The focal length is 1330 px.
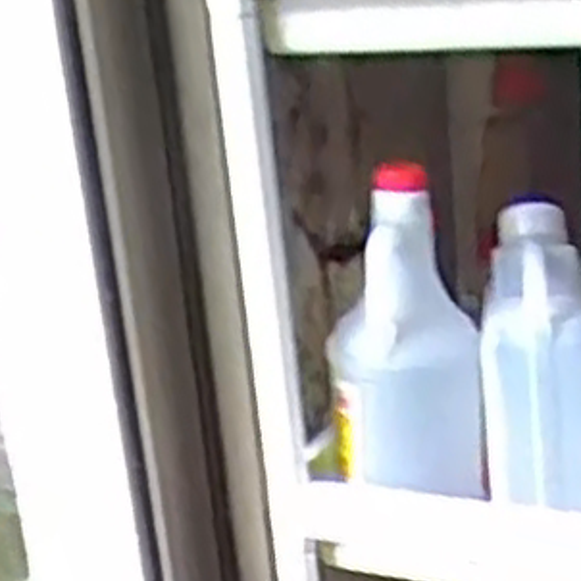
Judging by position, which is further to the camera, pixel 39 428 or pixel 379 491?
pixel 39 428

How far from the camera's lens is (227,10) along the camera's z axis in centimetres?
66.2

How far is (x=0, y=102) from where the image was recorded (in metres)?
0.765

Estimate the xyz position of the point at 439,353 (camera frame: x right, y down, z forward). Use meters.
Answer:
(0.082, 0.035, 0.733)

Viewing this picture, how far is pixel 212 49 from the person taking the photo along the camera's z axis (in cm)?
68.2

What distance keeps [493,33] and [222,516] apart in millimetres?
340

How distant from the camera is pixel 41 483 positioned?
86.8cm

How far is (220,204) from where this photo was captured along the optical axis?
28.28 inches

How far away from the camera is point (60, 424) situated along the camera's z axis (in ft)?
2.713

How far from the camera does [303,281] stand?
0.798 metres

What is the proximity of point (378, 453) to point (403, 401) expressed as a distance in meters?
0.033

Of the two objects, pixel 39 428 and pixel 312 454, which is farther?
pixel 39 428

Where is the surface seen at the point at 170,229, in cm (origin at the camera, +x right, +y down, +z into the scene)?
(-6.8, -3.4, 75.3)

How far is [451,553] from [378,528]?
4.2cm

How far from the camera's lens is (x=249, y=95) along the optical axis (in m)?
0.671

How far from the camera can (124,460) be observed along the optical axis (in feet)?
2.600

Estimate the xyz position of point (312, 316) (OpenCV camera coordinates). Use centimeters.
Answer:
(1.4, 1.6, 81.5)

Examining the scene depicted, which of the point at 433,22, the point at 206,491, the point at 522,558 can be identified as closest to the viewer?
the point at 433,22

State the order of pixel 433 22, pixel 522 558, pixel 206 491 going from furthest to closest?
1. pixel 206 491
2. pixel 522 558
3. pixel 433 22

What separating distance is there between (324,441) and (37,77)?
255mm

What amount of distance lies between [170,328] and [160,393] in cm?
3.7

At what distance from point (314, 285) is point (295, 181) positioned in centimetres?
6.4

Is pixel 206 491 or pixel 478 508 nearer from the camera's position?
pixel 478 508
